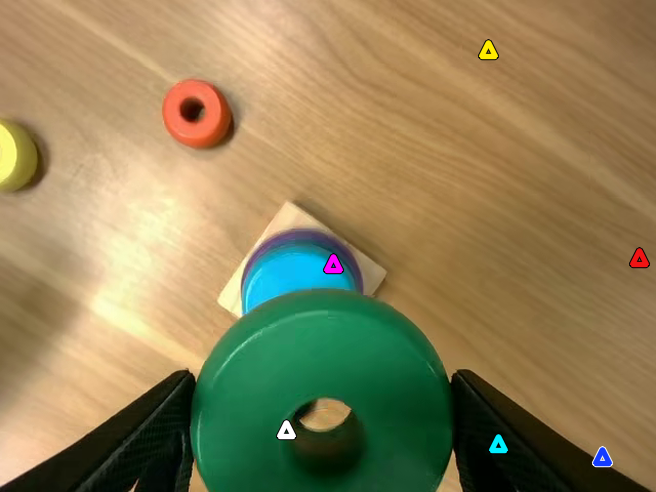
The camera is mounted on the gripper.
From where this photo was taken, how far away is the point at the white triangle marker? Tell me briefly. About 8.5 cm.
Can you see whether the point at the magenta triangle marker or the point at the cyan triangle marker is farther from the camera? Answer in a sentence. The point at the magenta triangle marker is further.
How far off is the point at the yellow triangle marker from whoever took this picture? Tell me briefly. About 28.0 cm from the camera.
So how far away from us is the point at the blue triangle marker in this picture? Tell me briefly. About 31.0 cm from the camera.
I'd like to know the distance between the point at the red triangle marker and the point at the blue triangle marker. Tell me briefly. Roughly 15.9 cm in a straight line.
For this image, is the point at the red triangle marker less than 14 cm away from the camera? No.
